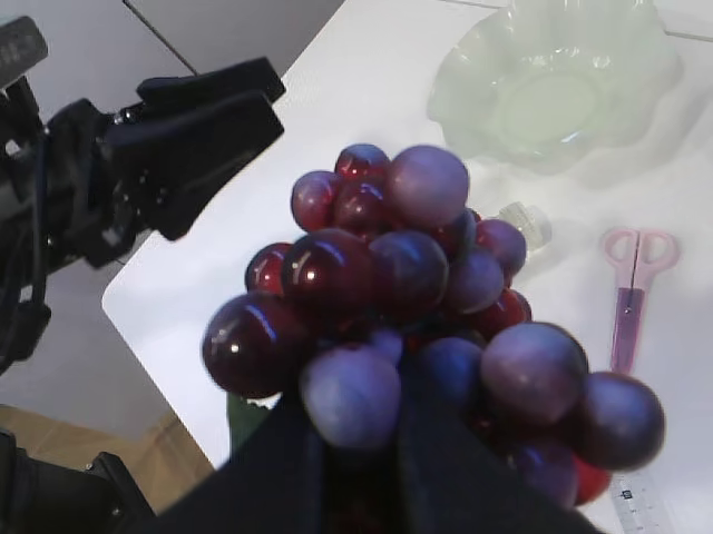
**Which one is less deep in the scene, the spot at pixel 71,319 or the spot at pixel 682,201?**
That would be the spot at pixel 682,201.

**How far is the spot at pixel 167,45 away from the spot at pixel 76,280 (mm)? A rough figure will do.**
About 588 millimetres apart.

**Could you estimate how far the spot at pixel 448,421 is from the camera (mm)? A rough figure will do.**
About 86 millimetres from the camera.

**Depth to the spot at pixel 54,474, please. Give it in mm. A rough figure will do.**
Looks like 532 millimetres.

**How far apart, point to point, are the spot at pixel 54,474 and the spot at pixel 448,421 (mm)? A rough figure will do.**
About 576 millimetres, straight-line.

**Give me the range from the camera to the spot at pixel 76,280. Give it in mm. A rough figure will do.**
I'd estimate 1290 millimetres.

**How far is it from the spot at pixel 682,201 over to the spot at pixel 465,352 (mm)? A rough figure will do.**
Estimated: 420 millimetres.

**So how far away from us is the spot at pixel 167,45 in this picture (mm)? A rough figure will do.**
About 1118 millimetres.

